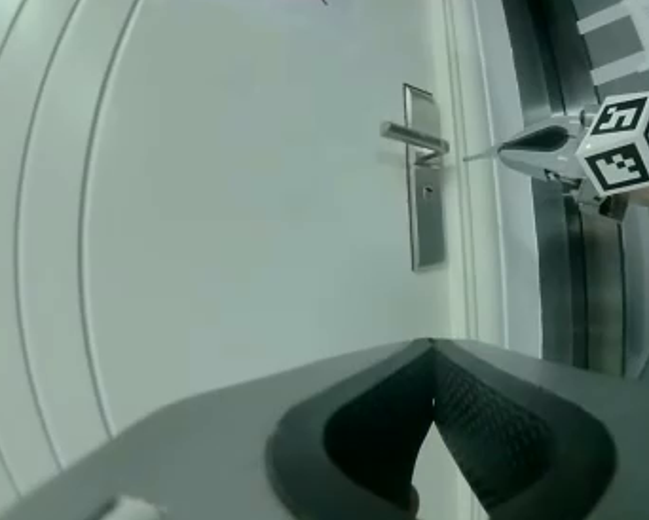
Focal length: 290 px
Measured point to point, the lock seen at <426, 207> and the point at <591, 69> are 659 millimetres apart.
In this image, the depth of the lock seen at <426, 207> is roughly 452 millimetres.
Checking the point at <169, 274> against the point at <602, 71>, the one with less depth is the point at <169, 274>.
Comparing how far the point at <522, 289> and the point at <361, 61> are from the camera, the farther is the point at <522, 289>.
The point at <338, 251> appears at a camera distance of 407 millimetres.
